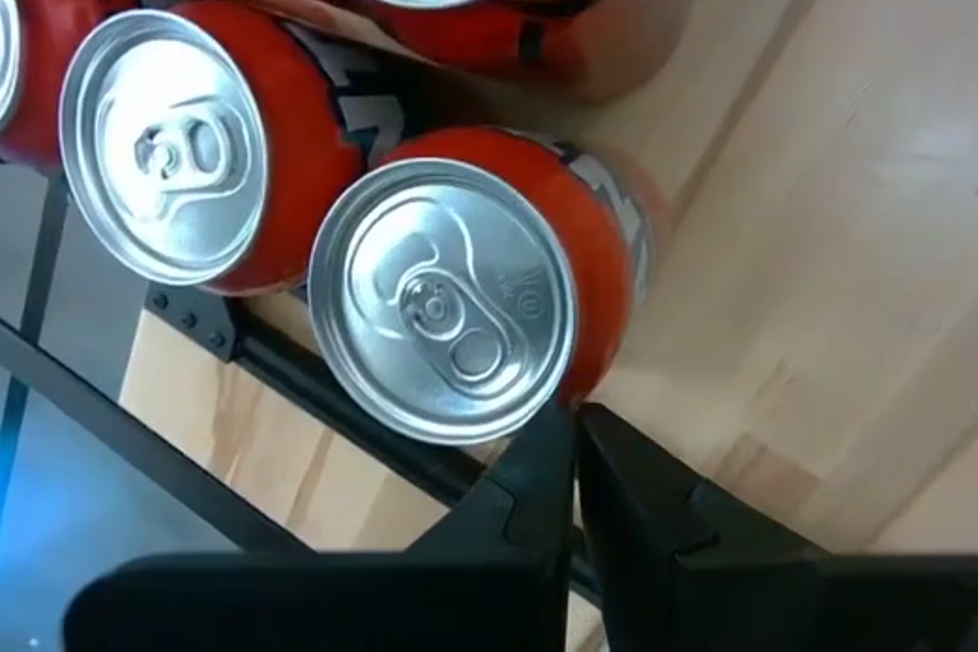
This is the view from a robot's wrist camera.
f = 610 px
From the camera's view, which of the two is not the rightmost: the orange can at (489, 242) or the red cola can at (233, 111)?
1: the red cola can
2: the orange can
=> 1: the red cola can
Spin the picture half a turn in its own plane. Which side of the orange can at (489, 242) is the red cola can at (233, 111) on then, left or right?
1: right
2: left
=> 1: right
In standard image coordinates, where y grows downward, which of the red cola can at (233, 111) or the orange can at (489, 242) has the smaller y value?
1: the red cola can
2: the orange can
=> 1: the red cola can
